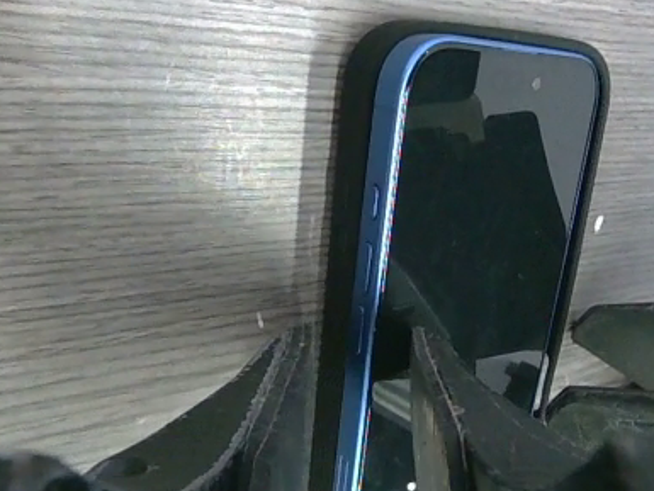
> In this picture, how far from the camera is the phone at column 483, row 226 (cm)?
15.2 centimeters
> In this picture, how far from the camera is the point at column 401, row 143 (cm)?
13.3 centimeters
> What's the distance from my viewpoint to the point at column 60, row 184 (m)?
0.120 meters
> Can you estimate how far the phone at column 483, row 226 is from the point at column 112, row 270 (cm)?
8.0 centimeters
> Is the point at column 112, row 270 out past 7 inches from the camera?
Nope
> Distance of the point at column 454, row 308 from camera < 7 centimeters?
Nope
